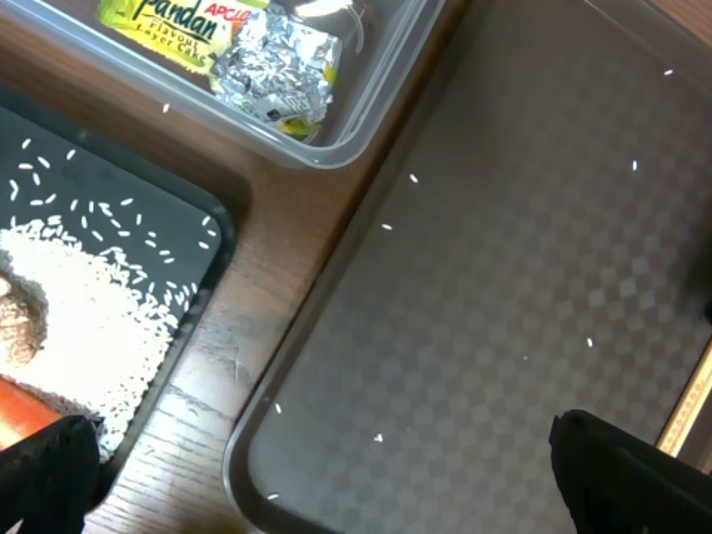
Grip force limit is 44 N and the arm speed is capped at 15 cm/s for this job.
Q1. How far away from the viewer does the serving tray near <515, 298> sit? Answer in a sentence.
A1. The serving tray near <515, 298> lies at roughly 324 millimetres from the camera.

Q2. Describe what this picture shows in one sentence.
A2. Two dark gripper fingers reach over a wooden table holding a dark tray with a pile of rice and an orange item, a larger brown tray with a few stray grains, and a clear plastic container with shiny wrappers.

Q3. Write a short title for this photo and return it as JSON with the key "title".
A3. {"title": "Trays, scattered rice and a tub of wrappers on a wooden table"}

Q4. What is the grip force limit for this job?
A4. The grip force limit is 44 N.

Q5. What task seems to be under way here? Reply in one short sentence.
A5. A gripper seems to be handling or sorting items among trays with spilled rice, though the exact goal isn't clear.

